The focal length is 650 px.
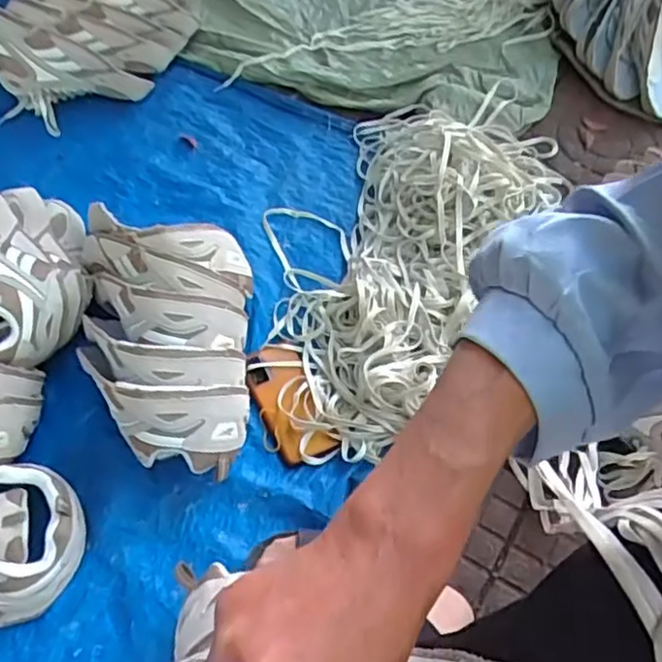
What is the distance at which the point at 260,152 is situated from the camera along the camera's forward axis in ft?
3.458

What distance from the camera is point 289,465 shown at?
2.502ft

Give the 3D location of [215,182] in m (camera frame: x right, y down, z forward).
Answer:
(-0.178, -0.229, 1.010)

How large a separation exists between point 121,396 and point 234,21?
0.784 meters

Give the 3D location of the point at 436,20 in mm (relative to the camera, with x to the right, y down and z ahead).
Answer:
(201, -591, 1241)

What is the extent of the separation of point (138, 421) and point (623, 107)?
94.5cm

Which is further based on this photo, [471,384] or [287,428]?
[287,428]

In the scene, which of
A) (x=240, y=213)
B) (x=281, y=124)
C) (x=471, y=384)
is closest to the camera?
(x=471, y=384)

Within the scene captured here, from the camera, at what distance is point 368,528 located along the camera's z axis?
0.263 metres

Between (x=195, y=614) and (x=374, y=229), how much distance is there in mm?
562

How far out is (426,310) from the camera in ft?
2.695

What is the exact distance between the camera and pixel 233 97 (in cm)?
110.6

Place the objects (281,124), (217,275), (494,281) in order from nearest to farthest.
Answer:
(494,281) < (217,275) < (281,124)

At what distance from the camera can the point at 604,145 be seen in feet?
3.604

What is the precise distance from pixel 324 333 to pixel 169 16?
61.0 centimetres

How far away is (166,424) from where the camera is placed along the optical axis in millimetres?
667

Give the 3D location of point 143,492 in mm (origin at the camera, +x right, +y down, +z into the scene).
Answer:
(-217, 187, 752)

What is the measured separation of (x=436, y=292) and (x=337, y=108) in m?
0.427

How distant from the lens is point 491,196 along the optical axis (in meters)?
0.893

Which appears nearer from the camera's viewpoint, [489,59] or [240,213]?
[240,213]

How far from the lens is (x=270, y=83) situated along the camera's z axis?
1.110 m

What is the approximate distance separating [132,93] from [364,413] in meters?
0.671

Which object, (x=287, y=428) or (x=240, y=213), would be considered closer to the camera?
(x=287, y=428)
